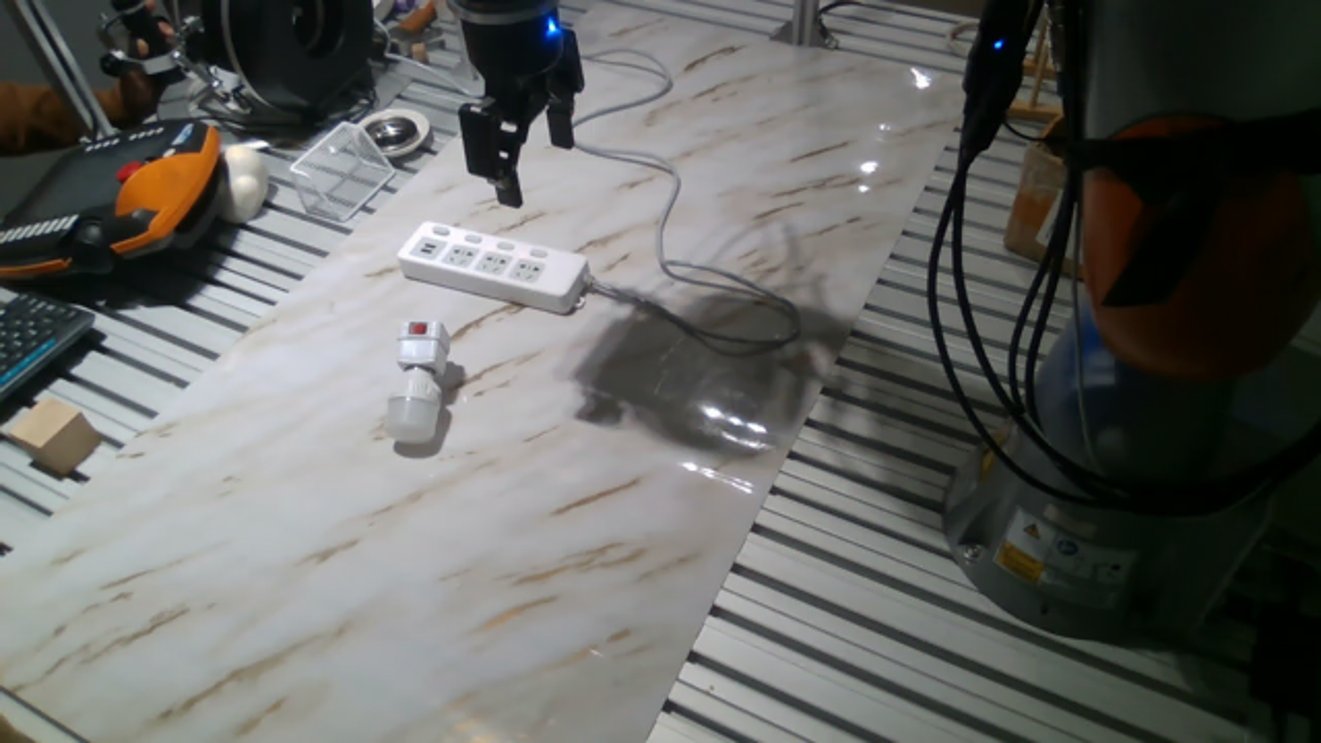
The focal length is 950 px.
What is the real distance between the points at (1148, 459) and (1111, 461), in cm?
2.3
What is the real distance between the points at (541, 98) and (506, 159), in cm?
6.4
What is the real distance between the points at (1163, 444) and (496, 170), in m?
0.531
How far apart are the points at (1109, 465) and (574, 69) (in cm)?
53.1
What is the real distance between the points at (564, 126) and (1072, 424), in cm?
48.9
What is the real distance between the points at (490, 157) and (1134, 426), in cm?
51.3
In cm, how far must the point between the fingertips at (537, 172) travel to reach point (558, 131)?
4.5
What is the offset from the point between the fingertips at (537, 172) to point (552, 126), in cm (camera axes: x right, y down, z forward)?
1.1, -4.3, 1.2
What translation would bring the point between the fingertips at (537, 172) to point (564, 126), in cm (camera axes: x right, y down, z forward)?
2.3, -4.2, 0.5
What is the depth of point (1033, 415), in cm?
69.4
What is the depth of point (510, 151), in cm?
77.2
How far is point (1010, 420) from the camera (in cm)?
71.7
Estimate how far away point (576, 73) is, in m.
0.827
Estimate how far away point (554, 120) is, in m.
0.850
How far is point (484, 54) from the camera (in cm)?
72.3
